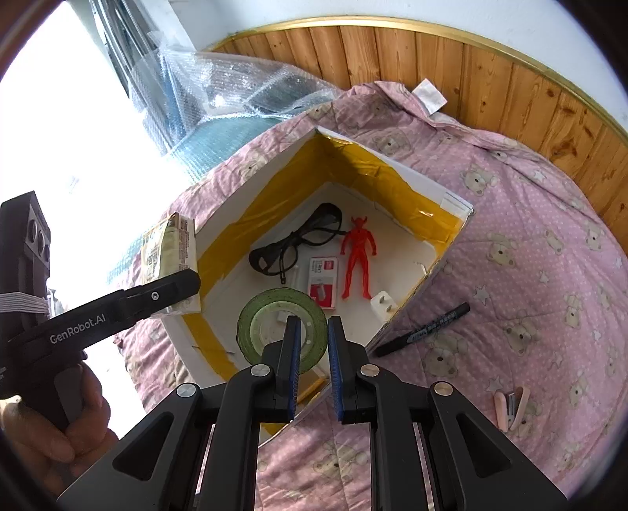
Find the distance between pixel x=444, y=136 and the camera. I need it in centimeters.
Maybe 38.0 centimeters.
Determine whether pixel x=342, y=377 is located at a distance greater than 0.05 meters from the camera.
Yes.
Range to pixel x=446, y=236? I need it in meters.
Looks like 0.255 meters.
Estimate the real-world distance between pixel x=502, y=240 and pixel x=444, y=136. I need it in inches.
~9.3 inches
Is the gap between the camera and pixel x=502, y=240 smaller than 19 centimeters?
No.
